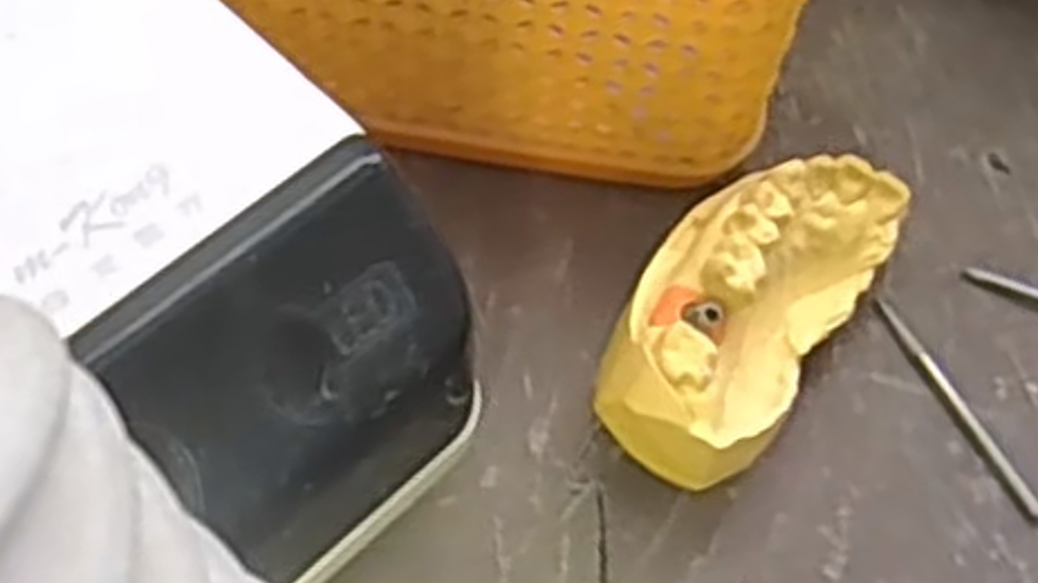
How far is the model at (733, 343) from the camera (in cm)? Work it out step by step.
Edges: (856, 154), (650, 473)
Physical size ≈ 6.1 cm
Size in the image = √((856 − 650)² + (473 − 154)²) = 380 px
Focal length ≈ 1440 px
Distance = focal length × physical size / size in the image = 1440 × 6.1 / 380 = 23.1 cm
